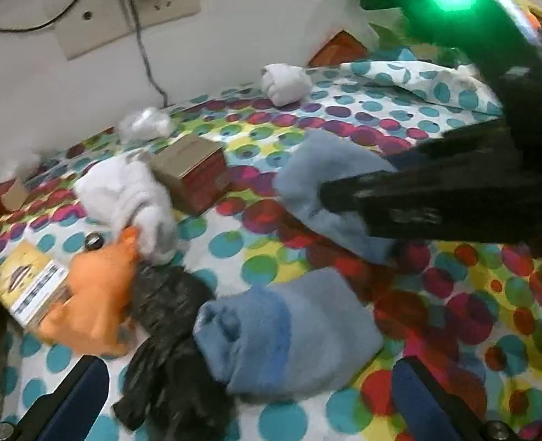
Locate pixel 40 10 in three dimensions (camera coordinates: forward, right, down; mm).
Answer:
(264, -253, -254)

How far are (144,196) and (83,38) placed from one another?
259 millimetres

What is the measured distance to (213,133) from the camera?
0.343m

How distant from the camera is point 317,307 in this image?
0.144 meters

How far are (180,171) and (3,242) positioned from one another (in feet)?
0.767

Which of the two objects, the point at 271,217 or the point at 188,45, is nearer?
the point at 271,217

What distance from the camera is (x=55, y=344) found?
0.617 feet

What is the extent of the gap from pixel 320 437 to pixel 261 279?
0.101 meters

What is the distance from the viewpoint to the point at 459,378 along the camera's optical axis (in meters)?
0.143

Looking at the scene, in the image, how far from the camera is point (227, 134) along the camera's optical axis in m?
0.336

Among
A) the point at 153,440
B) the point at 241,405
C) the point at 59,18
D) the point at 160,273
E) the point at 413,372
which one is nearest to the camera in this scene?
the point at 413,372

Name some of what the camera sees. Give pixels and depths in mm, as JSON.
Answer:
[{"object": "rolled white sock", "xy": [131, 200], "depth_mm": 209}, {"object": "brown-and-red box", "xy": [191, 167], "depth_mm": 228}, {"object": "folded blue cloth", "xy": [284, 337], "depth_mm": 130}, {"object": "yellow box", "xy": [32, 284], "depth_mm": 190}, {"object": "crumpled black plastic bag", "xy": [173, 377], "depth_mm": 128}, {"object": "orange toy", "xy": [98, 300], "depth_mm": 168}]

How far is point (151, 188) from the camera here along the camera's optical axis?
22.1 cm

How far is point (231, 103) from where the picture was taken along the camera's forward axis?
1.272ft

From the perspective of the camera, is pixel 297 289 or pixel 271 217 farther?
pixel 271 217

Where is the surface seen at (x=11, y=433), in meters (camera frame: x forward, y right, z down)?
(0.052, -0.064, 0.050)

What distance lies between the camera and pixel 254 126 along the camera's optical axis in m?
0.339

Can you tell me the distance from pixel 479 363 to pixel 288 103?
1.034 feet
